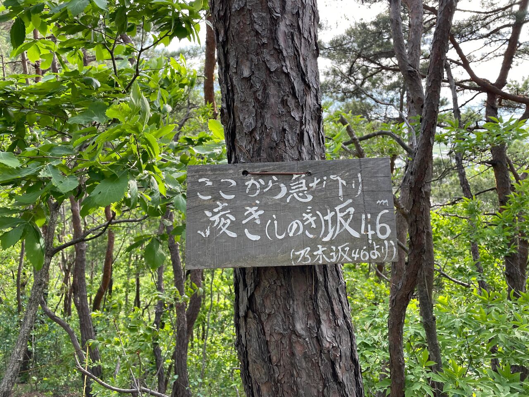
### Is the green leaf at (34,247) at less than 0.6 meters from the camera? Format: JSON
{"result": false}

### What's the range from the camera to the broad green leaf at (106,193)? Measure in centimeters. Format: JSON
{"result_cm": 114.8}

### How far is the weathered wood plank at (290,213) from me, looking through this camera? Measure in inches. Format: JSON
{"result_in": 49.3}

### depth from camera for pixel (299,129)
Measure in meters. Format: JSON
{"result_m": 1.297}

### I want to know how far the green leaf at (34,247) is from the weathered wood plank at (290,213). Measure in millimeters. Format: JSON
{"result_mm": 657}

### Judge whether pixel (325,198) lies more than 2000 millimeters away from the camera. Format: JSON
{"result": false}

